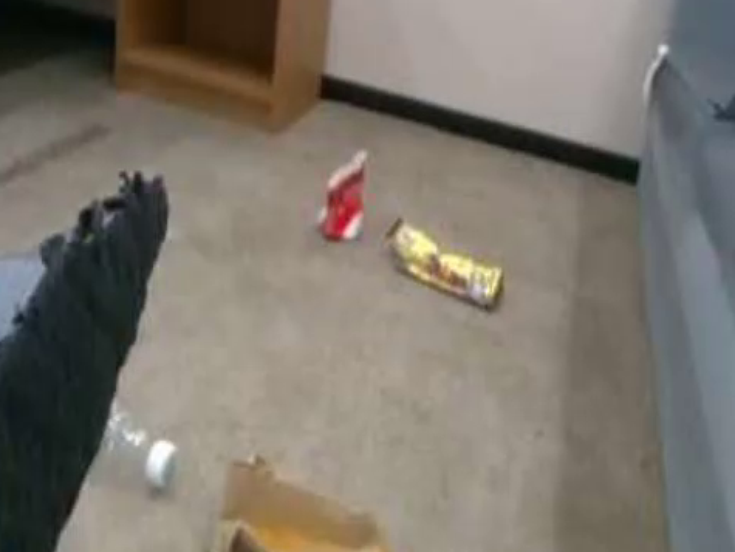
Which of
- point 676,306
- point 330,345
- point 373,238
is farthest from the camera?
point 373,238

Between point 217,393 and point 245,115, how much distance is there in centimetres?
87.5

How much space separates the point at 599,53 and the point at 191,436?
51.10 inches

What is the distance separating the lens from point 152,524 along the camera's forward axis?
765 mm

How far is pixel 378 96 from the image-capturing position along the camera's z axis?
1.963 meters

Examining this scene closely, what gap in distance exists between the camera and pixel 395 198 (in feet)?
5.041

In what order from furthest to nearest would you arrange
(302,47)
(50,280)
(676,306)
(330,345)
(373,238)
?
(302,47), (373,238), (330,345), (676,306), (50,280)

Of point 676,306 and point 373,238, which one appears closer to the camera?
point 676,306

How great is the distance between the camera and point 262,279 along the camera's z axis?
1185 millimetres

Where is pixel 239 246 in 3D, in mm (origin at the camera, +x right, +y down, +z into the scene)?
(-208, -38, 1256)

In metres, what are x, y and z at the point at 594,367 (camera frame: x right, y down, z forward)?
(0.346, 0.103, 1.134)

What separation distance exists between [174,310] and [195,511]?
33.5cm

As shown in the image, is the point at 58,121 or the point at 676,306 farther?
the point at 58,121

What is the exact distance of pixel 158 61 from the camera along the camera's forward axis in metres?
1.759

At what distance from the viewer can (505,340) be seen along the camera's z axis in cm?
115.0

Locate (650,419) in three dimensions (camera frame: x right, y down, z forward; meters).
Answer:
(0.398, 0.151, 1.045)

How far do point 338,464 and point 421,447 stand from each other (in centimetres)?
10.8

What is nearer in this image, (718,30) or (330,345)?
(330,345)

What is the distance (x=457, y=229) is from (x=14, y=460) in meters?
1.396

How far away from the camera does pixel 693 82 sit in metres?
1.080

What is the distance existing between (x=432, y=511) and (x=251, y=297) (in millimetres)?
421

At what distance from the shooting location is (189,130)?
164.4 cm

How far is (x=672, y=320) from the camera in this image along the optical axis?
832 mm
